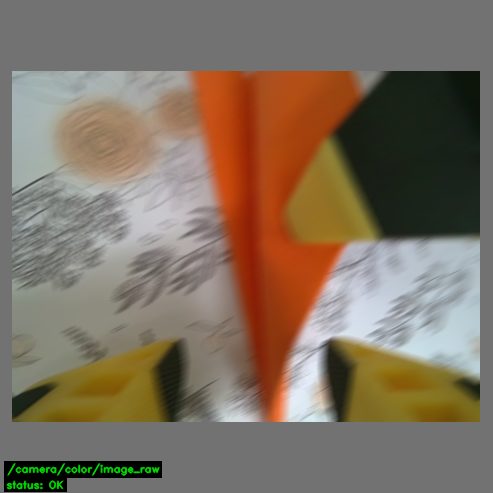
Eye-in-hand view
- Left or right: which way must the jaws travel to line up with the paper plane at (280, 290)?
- Right
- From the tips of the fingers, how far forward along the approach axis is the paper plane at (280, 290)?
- 3.1 centimetres
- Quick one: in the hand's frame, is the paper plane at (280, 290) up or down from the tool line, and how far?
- Up by 0.3 centimetres
